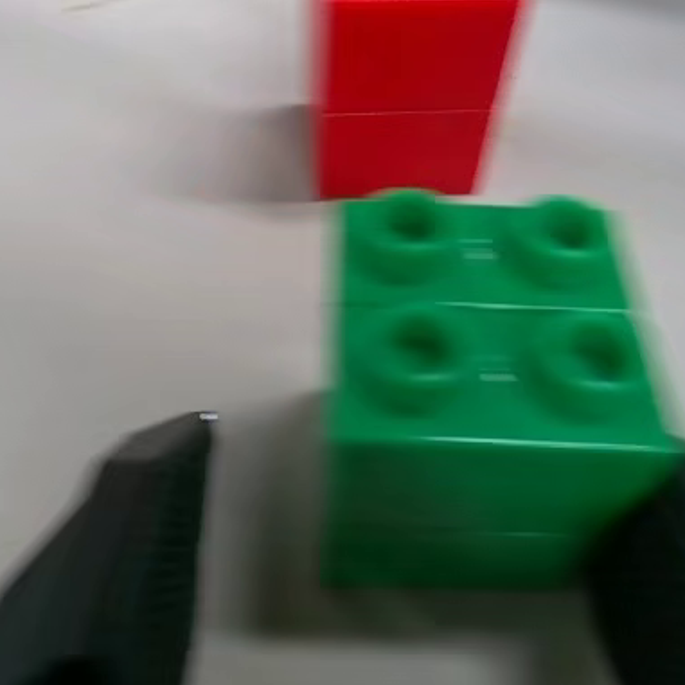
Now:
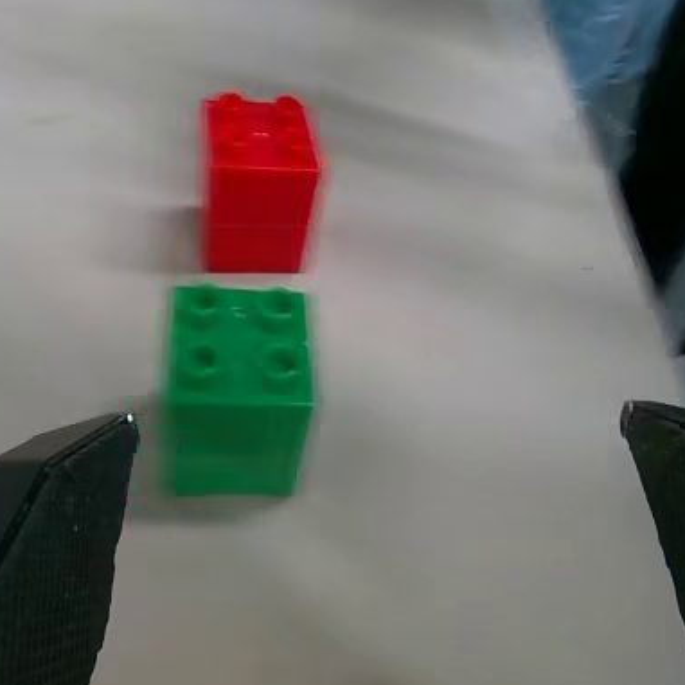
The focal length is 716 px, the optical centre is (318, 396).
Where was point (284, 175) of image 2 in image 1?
[459, 9]
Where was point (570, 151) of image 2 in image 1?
out of view
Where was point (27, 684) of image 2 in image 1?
on the gripper
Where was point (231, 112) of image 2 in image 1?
out of view
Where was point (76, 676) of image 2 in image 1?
on the gripper
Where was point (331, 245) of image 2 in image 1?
[519, 146]
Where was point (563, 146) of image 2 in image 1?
out of view
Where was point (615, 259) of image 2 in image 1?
out of view
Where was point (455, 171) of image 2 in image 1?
out of view
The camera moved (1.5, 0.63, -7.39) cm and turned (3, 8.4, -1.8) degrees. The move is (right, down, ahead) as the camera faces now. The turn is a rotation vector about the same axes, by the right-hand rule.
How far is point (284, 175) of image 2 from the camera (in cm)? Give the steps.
Match in image 1: (459, 9)
Lens distortion: small
Without the rotation = (459, 9) rotated by (-3, -8.4, 1.8) degrees = (361, 66)
Shift in y = 66 - 175 = -109 px
Pixels from centre = 66 - 396 = -330 px
Depth = (focal length × move down - pixels from centre × move ahead) / shift = (716 × 0.63 - (-330) × (-7.39)) / (-109) = (451.08 - 2438.7) / (-109) = -1987.62 / (-109) = 18.2 cm
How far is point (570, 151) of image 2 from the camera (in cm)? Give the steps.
Match in image 1: out of view, so can't triangulate
Depth by eye ≈ 27.0 cm
